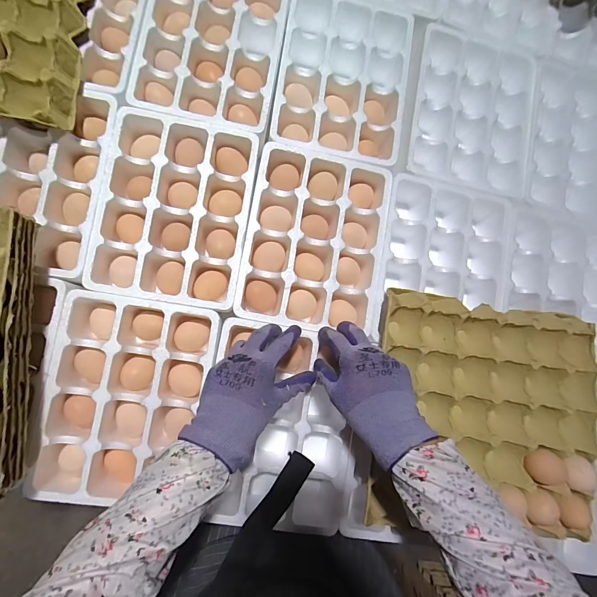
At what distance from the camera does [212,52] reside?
485mm

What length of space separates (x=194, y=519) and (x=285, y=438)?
0.201 m

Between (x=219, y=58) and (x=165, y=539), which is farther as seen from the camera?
(x=219, y=58)

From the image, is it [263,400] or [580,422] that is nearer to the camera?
[263,400]

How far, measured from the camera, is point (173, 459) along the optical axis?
29.1cm

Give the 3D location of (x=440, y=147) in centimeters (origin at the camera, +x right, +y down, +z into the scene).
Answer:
(20.6, -21.9, 50.3)

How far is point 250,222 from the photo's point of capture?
438 millimetres

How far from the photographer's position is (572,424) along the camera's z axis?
450mm

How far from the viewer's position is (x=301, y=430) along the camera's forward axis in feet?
1.362

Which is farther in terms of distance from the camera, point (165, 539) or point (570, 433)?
point (570, 433)

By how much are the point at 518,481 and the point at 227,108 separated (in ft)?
2.071

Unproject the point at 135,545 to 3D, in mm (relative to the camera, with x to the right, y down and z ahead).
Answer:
(-129, 195, 254)

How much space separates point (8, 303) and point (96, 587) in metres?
0.265

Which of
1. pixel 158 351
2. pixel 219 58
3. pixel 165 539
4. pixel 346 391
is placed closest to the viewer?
pixel 165 539

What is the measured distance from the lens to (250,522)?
379 millimetres

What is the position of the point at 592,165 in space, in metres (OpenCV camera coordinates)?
(0.458, -0.206, 0.548)

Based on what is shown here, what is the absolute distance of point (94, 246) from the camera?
1.329 ft

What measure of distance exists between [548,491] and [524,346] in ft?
0.588

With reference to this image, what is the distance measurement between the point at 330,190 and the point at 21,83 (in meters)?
0.399

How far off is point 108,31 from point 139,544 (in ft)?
2.014

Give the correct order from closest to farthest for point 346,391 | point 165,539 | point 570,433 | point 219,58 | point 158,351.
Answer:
point 165,539, point 346,391, point 158,351, point 570,433, point 219,58

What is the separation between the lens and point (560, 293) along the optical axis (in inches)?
20.31

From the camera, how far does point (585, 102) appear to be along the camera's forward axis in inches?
21.94
